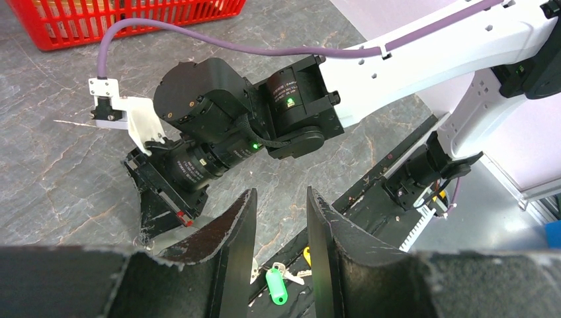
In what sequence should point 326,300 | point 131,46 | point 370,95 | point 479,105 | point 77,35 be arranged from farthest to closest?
1. point 131,46
2. point 77,35
3. point 479,105
4. point 370,95
5. point 326,300

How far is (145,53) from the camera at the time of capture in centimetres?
50.0

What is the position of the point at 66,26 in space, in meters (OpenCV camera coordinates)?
(-0.314, -0.191, 0.406)

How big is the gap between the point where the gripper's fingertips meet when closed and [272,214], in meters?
0.313

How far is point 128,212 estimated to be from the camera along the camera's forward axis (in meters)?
0.375

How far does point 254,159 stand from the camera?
48.8 cm

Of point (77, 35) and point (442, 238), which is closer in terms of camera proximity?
point (77, 35)

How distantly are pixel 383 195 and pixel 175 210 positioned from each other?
40.2 cm

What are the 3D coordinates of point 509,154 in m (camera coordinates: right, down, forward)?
(0.589, -0.015, 0.742)

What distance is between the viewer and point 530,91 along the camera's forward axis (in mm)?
278

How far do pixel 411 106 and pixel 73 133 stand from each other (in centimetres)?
73.1

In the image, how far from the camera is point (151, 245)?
368 millimetres

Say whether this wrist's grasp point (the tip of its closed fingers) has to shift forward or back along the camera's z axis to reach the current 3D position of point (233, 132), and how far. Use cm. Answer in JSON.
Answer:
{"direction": "forward", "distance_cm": 12.2}

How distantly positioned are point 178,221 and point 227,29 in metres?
0.446

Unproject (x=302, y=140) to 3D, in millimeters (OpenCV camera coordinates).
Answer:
(16, -18, 267)

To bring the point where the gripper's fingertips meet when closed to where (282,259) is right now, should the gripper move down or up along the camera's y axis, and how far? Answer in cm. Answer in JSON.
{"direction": "down", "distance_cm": 13.1}

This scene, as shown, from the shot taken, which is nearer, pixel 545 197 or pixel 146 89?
pixel 146 89

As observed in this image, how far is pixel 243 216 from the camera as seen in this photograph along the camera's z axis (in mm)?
106

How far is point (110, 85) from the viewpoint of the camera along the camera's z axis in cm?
27.3

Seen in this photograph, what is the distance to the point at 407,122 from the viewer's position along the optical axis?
713mm

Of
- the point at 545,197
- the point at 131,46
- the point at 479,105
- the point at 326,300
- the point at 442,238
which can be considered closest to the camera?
the point at 326,300

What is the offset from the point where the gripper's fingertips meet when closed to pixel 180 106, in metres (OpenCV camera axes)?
(-0.082, -0.061, 0.079)

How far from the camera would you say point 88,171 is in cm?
37.9

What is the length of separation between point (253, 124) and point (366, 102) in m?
0.107

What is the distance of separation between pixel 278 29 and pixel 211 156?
0.497 metres

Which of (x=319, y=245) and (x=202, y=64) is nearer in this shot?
(x=319, y=245)

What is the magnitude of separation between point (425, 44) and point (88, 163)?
16.68 inches
